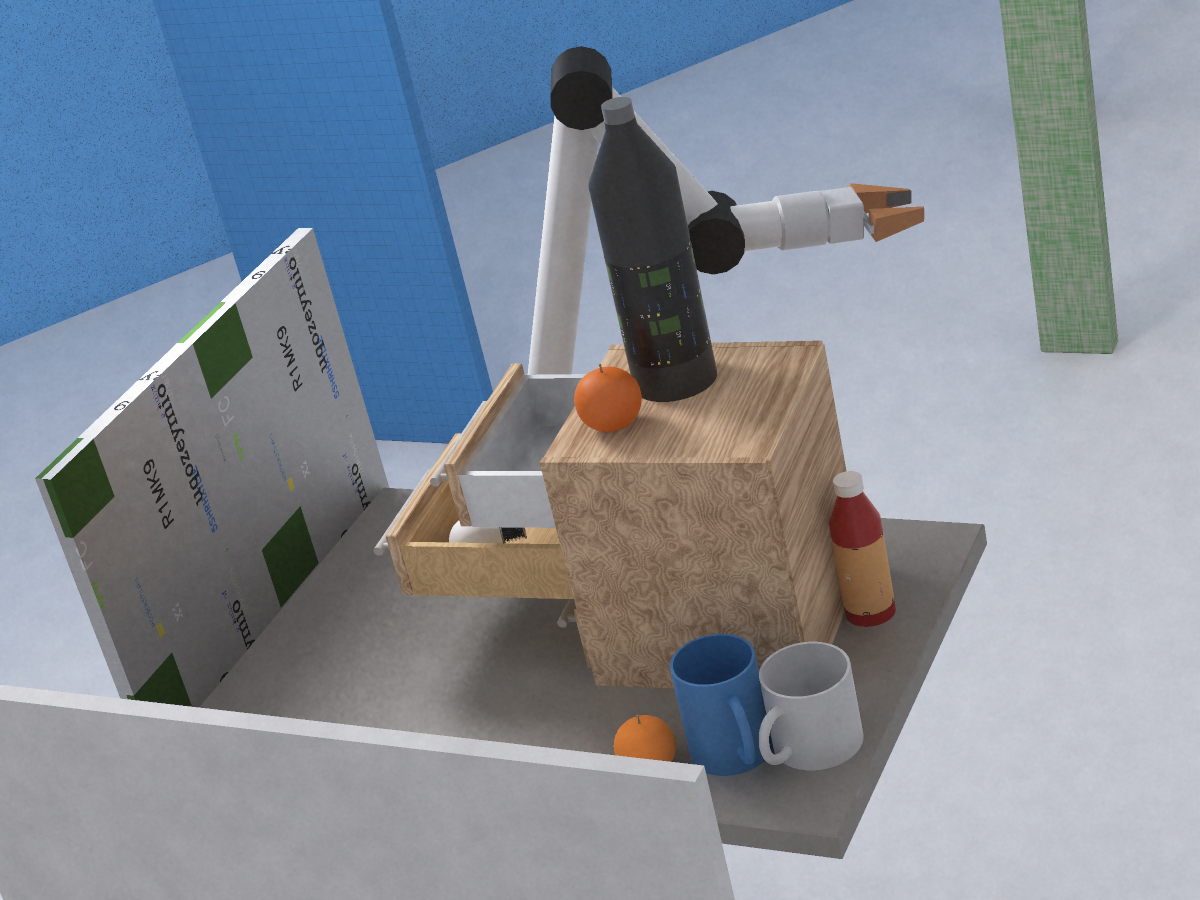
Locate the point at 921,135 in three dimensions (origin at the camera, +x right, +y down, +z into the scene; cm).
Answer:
(72.8, -71.2, 513.6)

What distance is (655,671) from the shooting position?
2.358 meters

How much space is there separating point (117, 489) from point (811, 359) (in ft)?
2.403

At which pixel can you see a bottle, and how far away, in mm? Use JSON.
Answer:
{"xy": [860, 554], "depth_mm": 2339}

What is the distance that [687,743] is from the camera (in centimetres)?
224.6

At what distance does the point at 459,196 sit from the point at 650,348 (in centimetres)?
315.5

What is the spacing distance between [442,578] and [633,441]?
0.289 m

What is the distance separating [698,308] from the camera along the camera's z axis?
227.9 centimetres

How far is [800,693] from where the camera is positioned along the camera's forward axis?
226.2cm

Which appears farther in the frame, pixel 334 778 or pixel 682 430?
pixel 682 430

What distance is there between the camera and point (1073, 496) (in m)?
3.782

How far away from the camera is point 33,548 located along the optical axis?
4.343 m

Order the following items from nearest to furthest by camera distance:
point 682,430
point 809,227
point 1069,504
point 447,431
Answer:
1. point 682,430
2. point 809,227
3. point 1069,504
4. point 447,431

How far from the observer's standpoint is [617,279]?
2253mm

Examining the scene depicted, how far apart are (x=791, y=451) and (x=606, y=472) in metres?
0.184

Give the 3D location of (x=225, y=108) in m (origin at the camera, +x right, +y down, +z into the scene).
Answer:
(-0.681, -0.621, 4.125)

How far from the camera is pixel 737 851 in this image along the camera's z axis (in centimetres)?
319.8

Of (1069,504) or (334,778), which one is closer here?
(334,778)
